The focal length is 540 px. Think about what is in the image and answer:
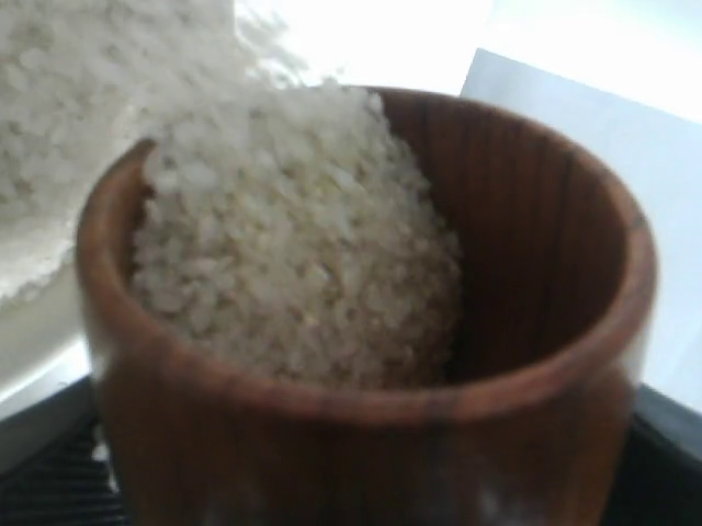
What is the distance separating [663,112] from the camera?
1.236ft

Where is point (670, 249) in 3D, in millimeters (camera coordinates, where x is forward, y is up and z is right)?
(389, -6, 228)

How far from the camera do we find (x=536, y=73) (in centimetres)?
42.2

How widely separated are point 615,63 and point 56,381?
1.189 feet

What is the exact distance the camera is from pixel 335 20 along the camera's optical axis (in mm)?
226

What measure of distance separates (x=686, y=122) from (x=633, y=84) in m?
0.048

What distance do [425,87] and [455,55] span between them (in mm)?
39

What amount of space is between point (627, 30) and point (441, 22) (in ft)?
0.408

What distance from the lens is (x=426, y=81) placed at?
13.31 inches

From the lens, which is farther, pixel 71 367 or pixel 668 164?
pixel 668 164

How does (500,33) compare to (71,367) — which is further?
(500,33)

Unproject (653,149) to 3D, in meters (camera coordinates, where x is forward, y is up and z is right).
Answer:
(0.385, 0.065, 0.214)

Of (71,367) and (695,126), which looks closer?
(71,367)

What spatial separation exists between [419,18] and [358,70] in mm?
60

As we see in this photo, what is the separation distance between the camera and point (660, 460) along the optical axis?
0.071 m

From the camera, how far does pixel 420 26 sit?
0.299 m

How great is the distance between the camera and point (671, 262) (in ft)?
1.278

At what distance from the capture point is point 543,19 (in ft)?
1.206

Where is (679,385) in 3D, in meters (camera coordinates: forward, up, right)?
(0.399, -0.105, 0.241)

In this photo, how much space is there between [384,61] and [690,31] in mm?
196

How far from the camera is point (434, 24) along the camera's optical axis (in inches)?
12.29
